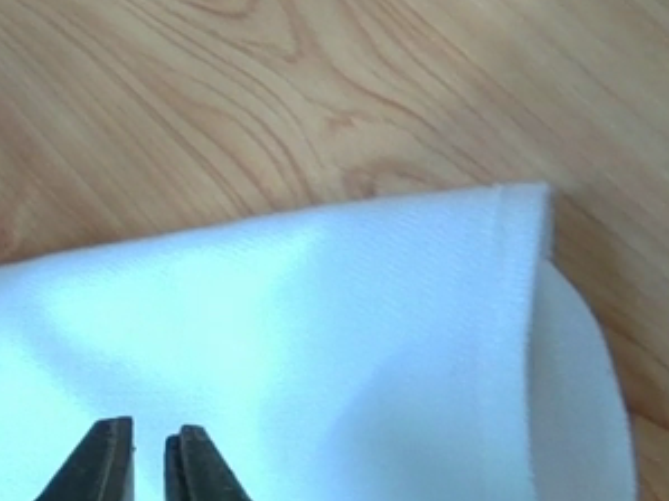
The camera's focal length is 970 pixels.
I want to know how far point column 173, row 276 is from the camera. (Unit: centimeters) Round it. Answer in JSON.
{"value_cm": 22}
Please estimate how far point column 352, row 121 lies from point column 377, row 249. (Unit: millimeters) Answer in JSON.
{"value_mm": 44}
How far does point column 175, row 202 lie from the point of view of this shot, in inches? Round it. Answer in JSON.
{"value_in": 10}
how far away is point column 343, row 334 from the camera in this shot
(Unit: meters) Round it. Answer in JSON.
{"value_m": 0.19}
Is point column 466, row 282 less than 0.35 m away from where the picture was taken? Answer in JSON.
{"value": true}
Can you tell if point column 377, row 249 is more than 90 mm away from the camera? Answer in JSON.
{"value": true}
